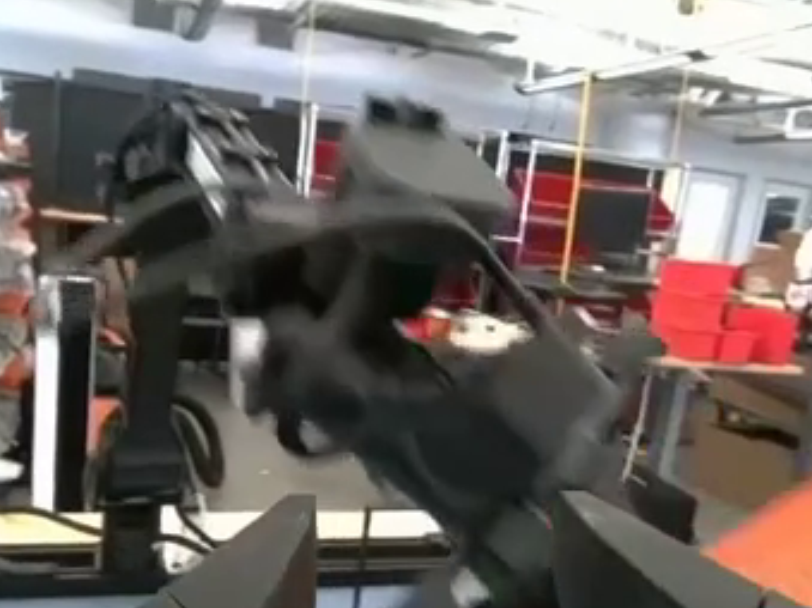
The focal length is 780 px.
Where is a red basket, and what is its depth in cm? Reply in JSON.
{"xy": [698, 278], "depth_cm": 285.0}
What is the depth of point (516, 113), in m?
5.020
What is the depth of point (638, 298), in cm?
364.0
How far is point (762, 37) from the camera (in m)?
4.341
